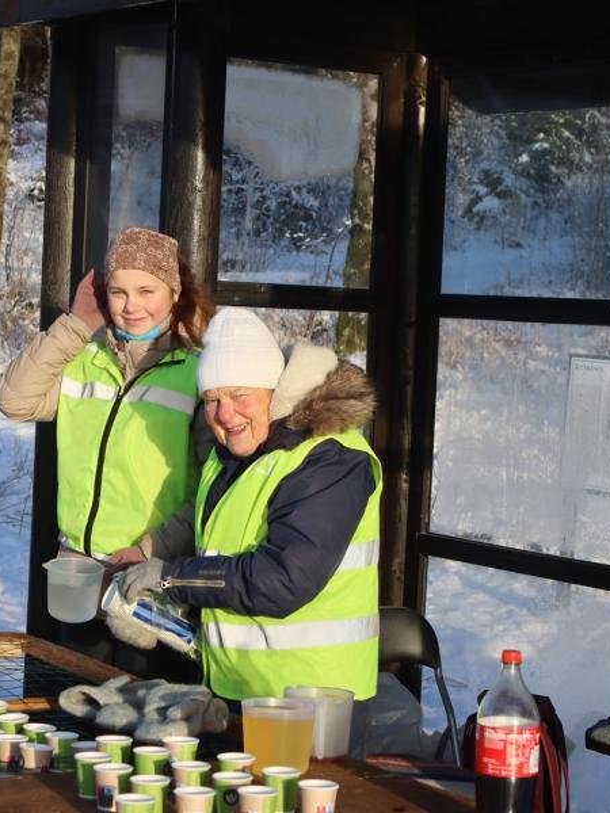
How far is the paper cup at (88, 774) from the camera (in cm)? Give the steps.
Edges: (92, 750), (92, 799)
Physical span ~ 8.9 cm
Span in the image = 799 - 750 = 49 px
Focal length ~ 1770 px
Distance from the camera = focal length * physical span / span in the image = 1770 * 8.9 / 49 = 321.5 cm
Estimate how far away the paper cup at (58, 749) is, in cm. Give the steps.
Edges: (32, 739), (77, 739)
Physical span ~ 9.0 cm
Span in the image = 77 - 32 = 45 px
Distance from the camera = focal length * physical span / span in the image = 1770 * 9.0 / 45 = 354.0 cm
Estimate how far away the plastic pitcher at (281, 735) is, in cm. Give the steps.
Edges: (277, 697), (277, 766)
Physical span ~ 13.0 cm
Span in the image = 766 - 697 = 69 px
Distance from the camera = focal length * physical span / span in the image = 1770 * 13.0 / 69 = 333.5 cm
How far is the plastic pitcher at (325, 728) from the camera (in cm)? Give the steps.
Edges: (319, 687), (320, 759)
Physical span ~ 14.5 cm
Span in the image = sqrt((320 - 319)**2 + (759 - 687)**2) = 72 px
Distance from the camera = focal length * physical span / span in the image = 1770 * 14.5 / 72 = 356.5 cm
